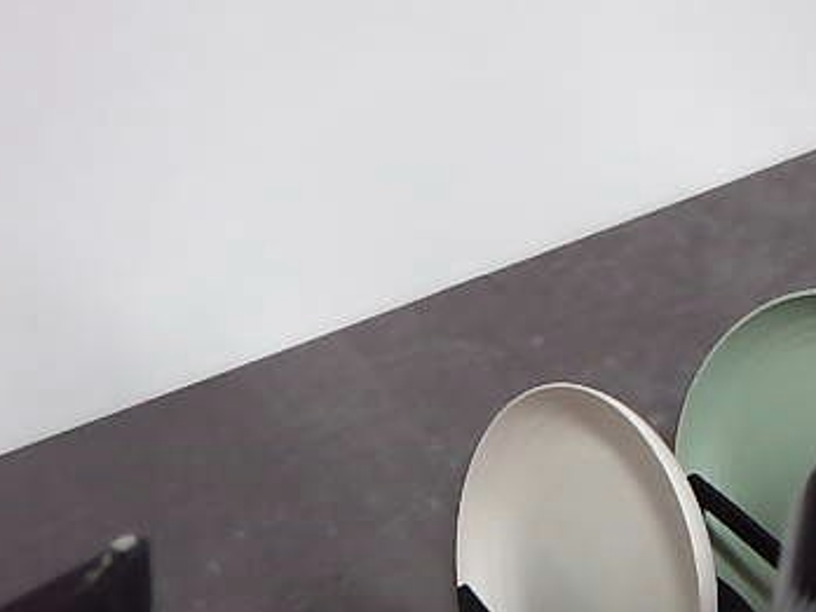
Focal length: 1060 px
Prompt: Looking at the image, how far left or right of the fingertips is the white plate at (587, 589)? Reply in plain English.
Response: The arm's lateral step to align the jaws with the white plate at (587, 589) is 4.3 cm to the right.

Prompt: How far forward must the end effector still travel before its fingertips draw even with the white plate at (587, 589)? Reply in plain English.
Response: The along-axis distance from the fingertips to the white plate at (587, 589) works out to 36.1 cm.

